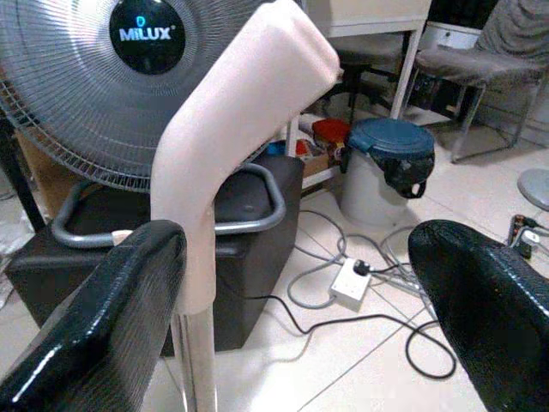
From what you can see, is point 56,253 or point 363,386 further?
point 363,386

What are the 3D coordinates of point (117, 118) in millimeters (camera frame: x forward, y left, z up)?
(516, 233, 126)

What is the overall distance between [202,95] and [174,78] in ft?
1.496

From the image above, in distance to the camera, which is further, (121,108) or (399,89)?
(399,89)

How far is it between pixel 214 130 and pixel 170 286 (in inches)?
1.75

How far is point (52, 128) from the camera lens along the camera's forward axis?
52.0cm

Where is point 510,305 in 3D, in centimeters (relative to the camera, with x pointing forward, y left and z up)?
(6.4, -4.4, -1.9)

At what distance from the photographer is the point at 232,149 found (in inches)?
4.03

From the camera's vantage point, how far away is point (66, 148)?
0.539m

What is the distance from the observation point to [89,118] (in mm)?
513

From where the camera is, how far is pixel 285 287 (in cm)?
96.7

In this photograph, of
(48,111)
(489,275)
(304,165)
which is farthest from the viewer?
(304,165)

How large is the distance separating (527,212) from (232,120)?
1.541 metres

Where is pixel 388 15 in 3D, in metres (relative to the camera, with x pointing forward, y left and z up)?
(1.037, -0.343, 0.565)

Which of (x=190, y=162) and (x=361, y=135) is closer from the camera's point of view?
(x=190, y=162)

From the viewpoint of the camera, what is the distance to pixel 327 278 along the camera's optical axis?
3.283 feet

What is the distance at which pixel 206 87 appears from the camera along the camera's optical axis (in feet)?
0.304

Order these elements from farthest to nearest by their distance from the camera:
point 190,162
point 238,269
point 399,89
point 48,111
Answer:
point 399,89 > point 238,269 > point 48,111 > point 190,162

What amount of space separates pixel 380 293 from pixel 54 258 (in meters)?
0.783

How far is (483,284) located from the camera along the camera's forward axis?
0.071 meters

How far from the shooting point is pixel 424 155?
100.5 centimetres

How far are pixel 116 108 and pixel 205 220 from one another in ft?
1.581

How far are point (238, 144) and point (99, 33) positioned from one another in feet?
1.588
